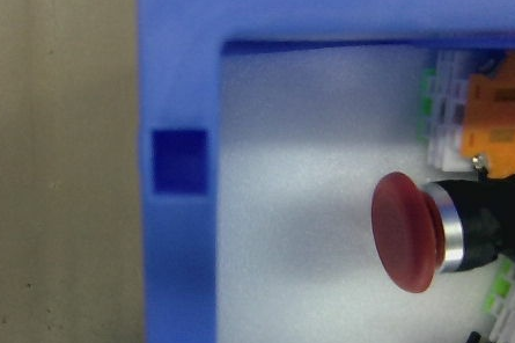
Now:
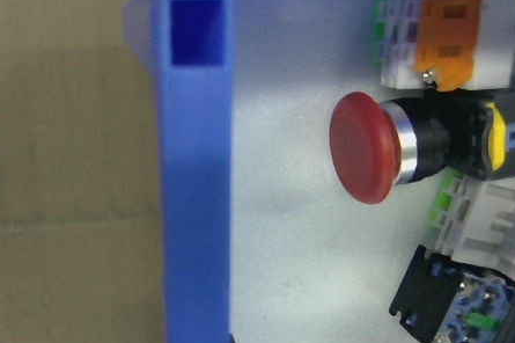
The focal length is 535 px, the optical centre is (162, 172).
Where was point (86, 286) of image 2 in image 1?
out of view
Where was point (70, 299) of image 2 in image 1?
out of view
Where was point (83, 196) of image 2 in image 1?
out of view
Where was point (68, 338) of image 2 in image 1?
out of view
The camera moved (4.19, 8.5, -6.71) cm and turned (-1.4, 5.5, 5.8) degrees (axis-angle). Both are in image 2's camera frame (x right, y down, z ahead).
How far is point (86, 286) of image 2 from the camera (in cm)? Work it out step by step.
Same point in image 1: out of view, so can't triangulate
Estimated depth ≈ 32.9 cm
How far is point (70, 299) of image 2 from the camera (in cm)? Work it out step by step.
Same point in image 1: out of view, so can't triangulate
Estimated depth ≈ 33.1 cm
